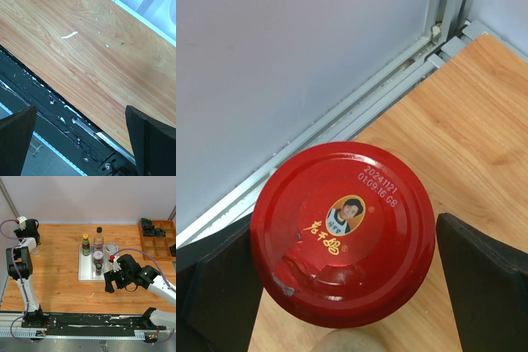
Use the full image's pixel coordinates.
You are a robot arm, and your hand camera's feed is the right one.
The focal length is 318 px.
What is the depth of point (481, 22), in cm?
31.4
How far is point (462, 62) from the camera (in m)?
0.282
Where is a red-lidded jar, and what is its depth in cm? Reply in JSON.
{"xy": [344, 242], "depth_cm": 11.6}
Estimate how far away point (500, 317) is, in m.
0.085
